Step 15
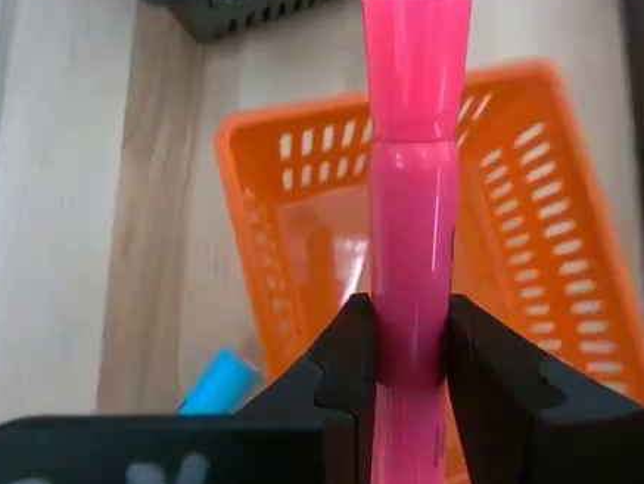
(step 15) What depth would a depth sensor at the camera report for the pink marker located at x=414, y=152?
Its depth is about 0.084 m.
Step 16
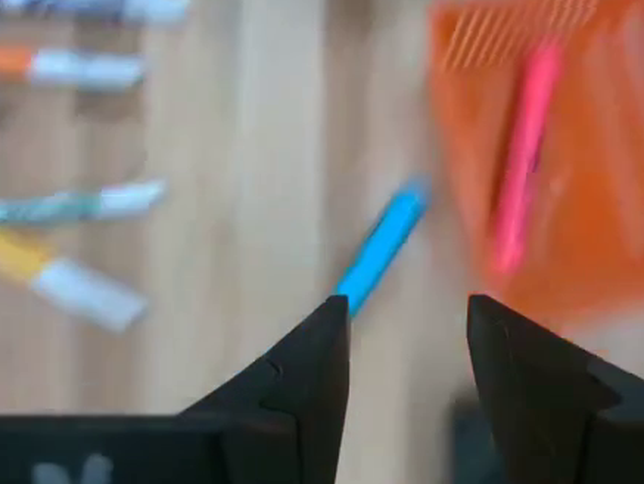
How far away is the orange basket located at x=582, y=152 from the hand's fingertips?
My estimate: 0.203 m.
